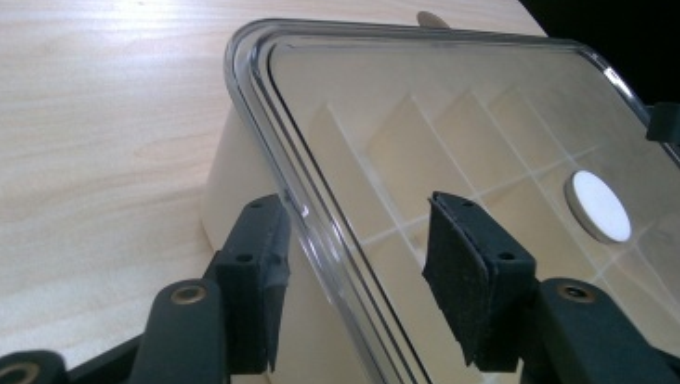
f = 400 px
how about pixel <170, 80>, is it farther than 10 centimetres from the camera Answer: yes
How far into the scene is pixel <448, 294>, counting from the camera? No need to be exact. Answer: Looks like 9 centimetres.
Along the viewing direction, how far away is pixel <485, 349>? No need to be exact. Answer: Looks like 8 centimetres.
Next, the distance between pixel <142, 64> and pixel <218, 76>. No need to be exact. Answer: It comes to 4 centimetres.
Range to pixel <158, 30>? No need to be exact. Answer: Estimated at 22 centimetres.
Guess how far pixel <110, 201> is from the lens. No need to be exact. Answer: I'd say 16 centimetres.
